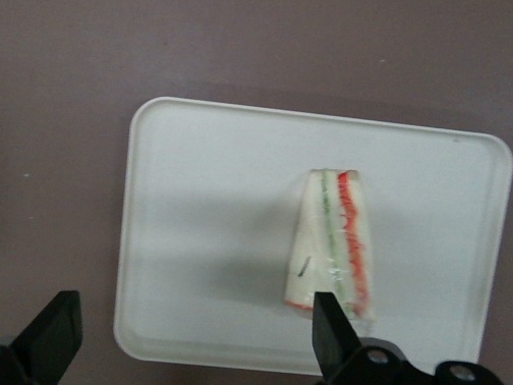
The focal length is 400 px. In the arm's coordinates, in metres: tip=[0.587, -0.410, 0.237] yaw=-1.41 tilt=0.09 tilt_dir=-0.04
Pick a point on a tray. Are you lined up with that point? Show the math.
Tray: pixel (208, 176)
Spot straight below the gripper: (212, 205)
Error right in the picture ≈ -0.003 m
Error up in the picture ≈ 0.029 m
Picture right, in the arm's axes = (cos(yaw), sin(yaw)) = (cos(-1.41), sin(-1.41)) = (0.160, -0.987)
Picture up, in the arm's axes = (-sin(yaw), cos(yaw)) = (0.987, 0.160)
Move = error right × picture right + error up × picture up = -0.003 × (0.160, -0.987) + 0.029 × (0.987, 0.160) = (0.028, 0.008) m
Target = tip + move = (0.587, -0.410) + (0.028, 0.008) = (0.615, -0.402) m
Distance to move = √(0.028² + 0.008²) = 0.029 m
Lined up (within 0.02 m)? 0.029 ≥ 0.02, so no
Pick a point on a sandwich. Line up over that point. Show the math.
Sandwich: pixel (334, 241)
Spot straight below the gripper: (212, 205)
Error right in the picture ≈ 0.118 m
Error up in the picture ≈ -0.035 m
Picture right, in the arm's axes = (cos(yaw), sin(yaw)) = (cos(-1.41), sin(-1.41)) = (0.160, -0.987)
Picture up, in the arm's axes = (-sin(yaw), cos(yaw)) = (0.987, 0.160)
Move = error right × picture right + error up × picture up = 0.118 × (0.160, -0.987) + (-0.035) × (0.987, 0.160) = (-0.016, -0.122) m
Target = tip + move = (0.587, -0.410) + (-0.016, -0.122) = (0.571, -0.532) m
Distance to move = √((-0.016)² + (-0.122)²) = 0.123 m
Lined up already (within 0.02 m)? 0.123 ≥ 0.02, so no
